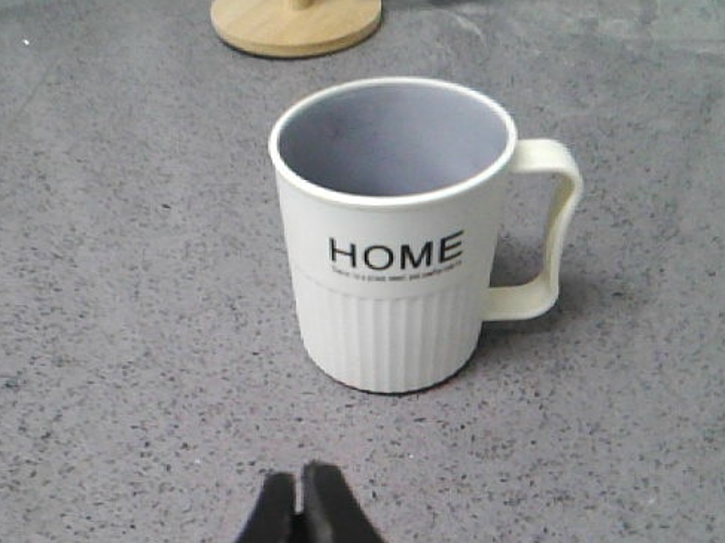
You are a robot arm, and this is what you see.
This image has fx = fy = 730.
| the ribbed white HOME cup est. width | 4.1 inches |
| farther from viewpoint the ribbed white HOME cup vs the wooden mug tree | the wooden mug tree |
